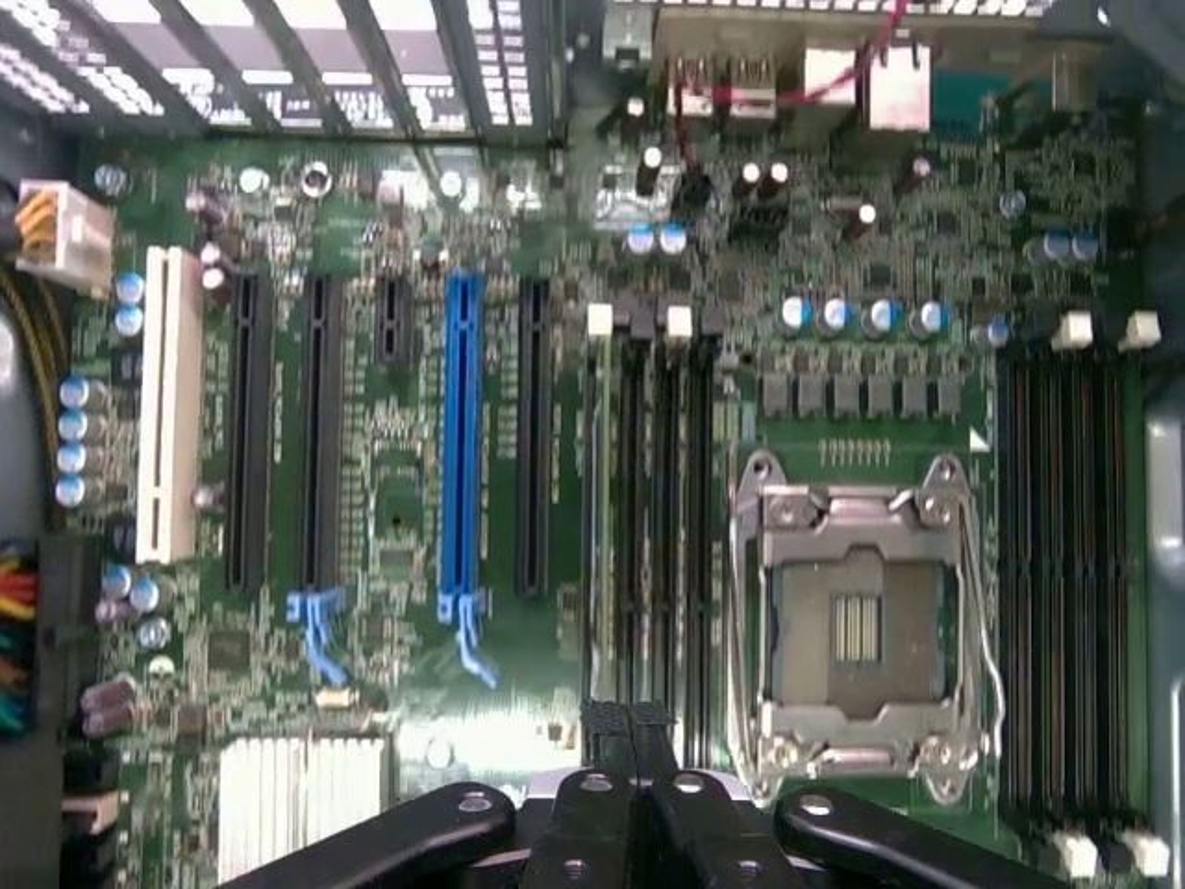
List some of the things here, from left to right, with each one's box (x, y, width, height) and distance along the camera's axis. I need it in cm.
- blue capacitor: [57, 409, 49, 34]; 20.2 cm
- blue capacitor: [59, 376, 50, 33]; 20.2 cm
- green motherboard: [70, 109, 1078, 780]; 21.7 cm
- blue capacitor: [102, 565, 33, 35]; 20.1 cm
- blue capacitor: [113, 306, 31, 33]; 20.3 cm
- blue capacitor: [115, 272, 31, 34]; 20.4 cm
- white expansion slot: [135, 246, 71, 317]; 19.8 cm
- silver heatsink: [218, 739, 175, 144]; 19.9 cm
- black memory slot: [224, 274, 50, 319]; 20.4 cm
- black memory slot: [298, 274, 46, 315]; 21.0 cm
- black expansion slot: [374, 276, 41, 94]; 20.7 cm
- blue expansion slot: [437, 272, 59, 415]; 20.1 cm
- black memory slot: [515, 278, 39, 320]; 21.3 cm
- black memory slot: [578, 354, 26, 411]; 21.3 cm
- black memory slot: [613, 339, 35, 365]; 21.3 cm
- blue capacitor: [626, 226, 29, 30]; 20.9 cm
- black memory slot: [648, 344, 35, 363]; 21.3 cm
- black memory slot: [683, 337, 34, 432]; 21.4 cm
- blue capacitor: [1024, 230, 48, 35]; 21.4 cm
- blue capacitor: [1070, 232, 30, 33]; 21.6 cm

